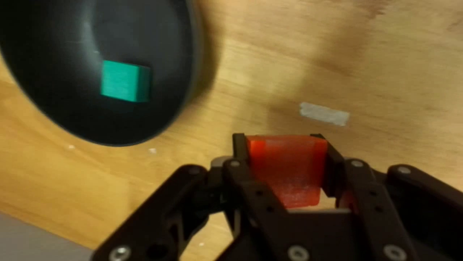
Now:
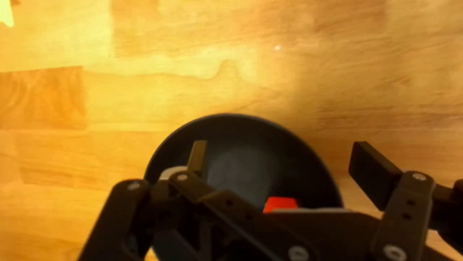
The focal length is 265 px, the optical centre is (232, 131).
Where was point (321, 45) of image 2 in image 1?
out of view
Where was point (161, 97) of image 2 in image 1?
out of view
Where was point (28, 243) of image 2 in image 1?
out of view
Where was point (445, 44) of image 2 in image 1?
out of view
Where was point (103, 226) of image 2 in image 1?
on the gripper
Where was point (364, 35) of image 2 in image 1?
out of view
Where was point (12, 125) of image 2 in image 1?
out of view
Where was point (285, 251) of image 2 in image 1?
on the gripper
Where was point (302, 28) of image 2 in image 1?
out of view
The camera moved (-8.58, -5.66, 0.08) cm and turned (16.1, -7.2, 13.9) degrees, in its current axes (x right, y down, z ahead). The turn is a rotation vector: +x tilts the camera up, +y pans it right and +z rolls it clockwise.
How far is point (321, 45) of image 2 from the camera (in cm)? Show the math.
Same point in image 1: out of view, so can't triangulate
Estimated depth: about 23.0 cm
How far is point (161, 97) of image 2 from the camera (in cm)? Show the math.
Same point in image 1: out of view, so can't triangulate
Estimated depth: about 28.6 cm
